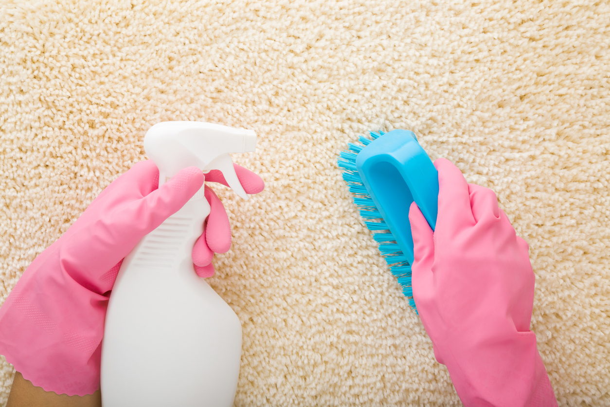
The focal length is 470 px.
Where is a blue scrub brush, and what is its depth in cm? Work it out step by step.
Position in the image: (392, 193)
Edges: (380, 131), (413, 308)
Size in the image = √((413 - 380)² + (308 - 131)²) = 180 px
Physical size ≈ 14.9 cm
Distance from the camera = focal length · physical size / size in the image = 470 · 14.9 / 180 = 38.9 cm
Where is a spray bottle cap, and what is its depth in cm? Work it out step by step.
Position in the image: (197, 148)
Edges: (144, 143), (252, 151)
Size in the image = √((252 - 144)² + (151 - 143)²) = 108 px
Physical size ≈ 7.5 cm
Distance from the camera = focal length · physical size / size in the image = 470 · 7.5 / 108 = 32.6 cm
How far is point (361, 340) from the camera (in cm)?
40.0
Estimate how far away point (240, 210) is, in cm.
40.2
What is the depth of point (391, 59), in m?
0.405
